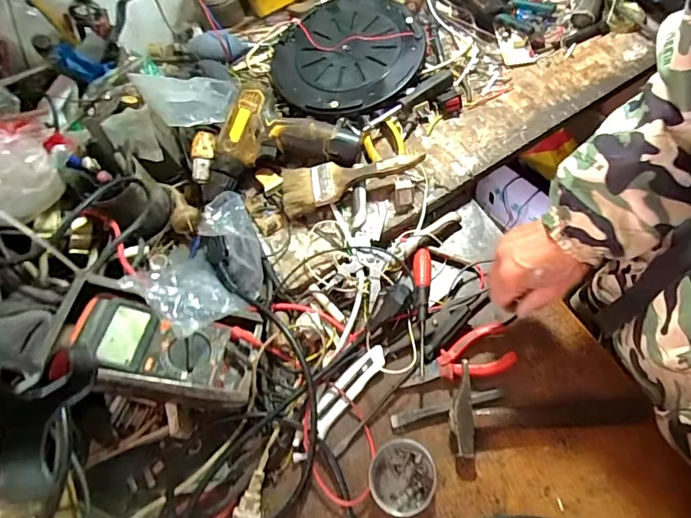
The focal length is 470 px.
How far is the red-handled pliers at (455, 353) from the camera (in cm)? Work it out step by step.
Edges: (404, 387), (513, 351)
True span parallel to the image plane ≈ 13.3 cm
Span in pixels = √((513 - 404)² + (387 - 351)²) = 115 px
Distance = focal length · true span / span in pixels = 470 · 13.3 / 115 = 54.4 cm
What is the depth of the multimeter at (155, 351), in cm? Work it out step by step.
Edges: (72, 333), (252, 380)
True span parallel to the image plane ≈ 19.9 cm
Span in pixels = √((252 - 72)² + (380 - 333)²) = 186 px
Distance = focal length · true span / span in pixels = 470 · 19.9 / 186 = 50.3 cm
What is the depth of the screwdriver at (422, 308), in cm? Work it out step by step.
Edges: (421, 247), (421, 375)
True span parallel to the image plane ≈ 15.7 cm
Span in pixels = 375 - 247 = 128 px
Distance = focal length · true span / span in pixels = 470 · 15.7 / 128 = 57.6 cm
